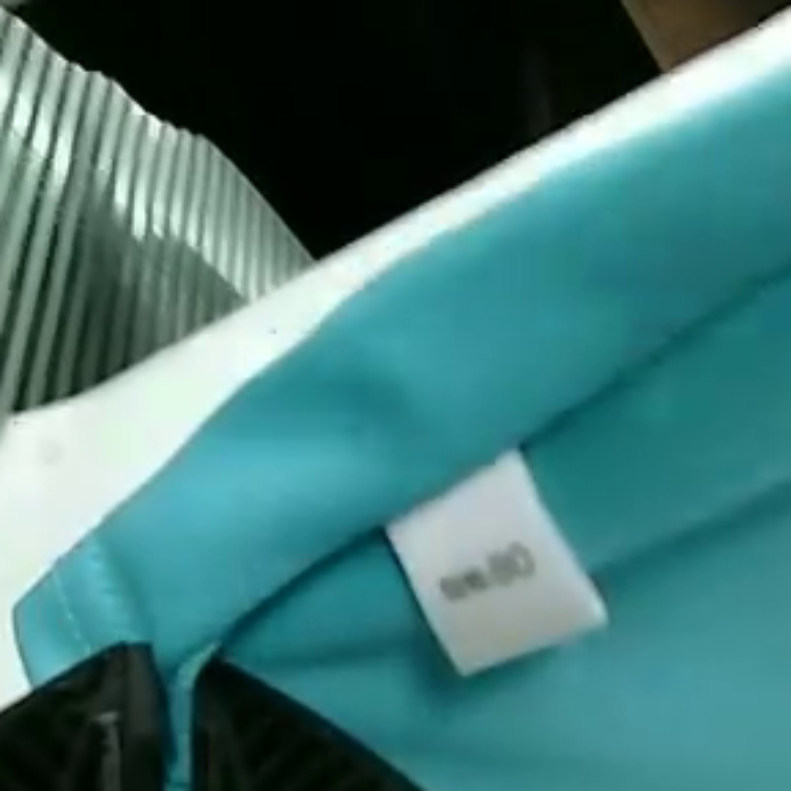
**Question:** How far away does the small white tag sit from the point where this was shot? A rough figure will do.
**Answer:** Approximately 13 cm

